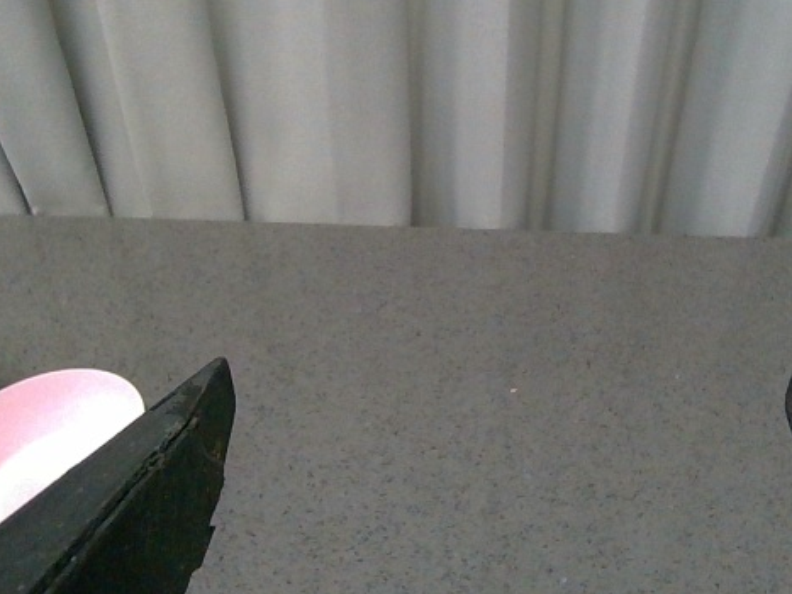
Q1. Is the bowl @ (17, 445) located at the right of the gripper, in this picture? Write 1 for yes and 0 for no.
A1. 0

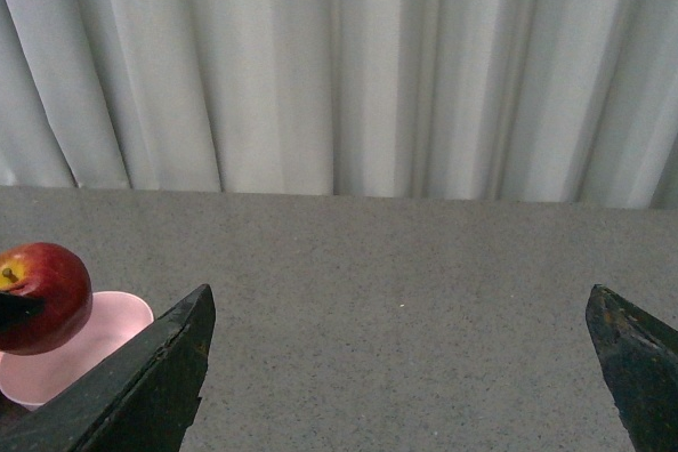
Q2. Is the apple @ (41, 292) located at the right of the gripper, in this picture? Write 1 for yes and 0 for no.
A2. 0

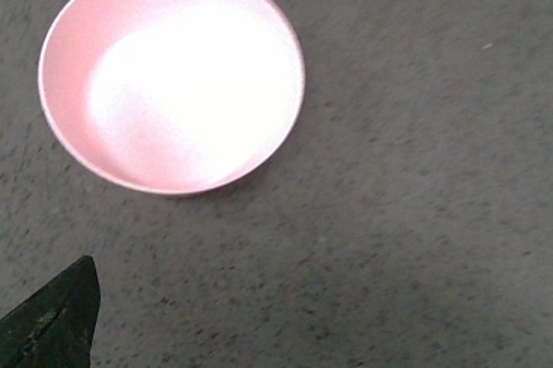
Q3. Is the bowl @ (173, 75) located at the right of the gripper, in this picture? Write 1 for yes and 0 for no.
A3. 0

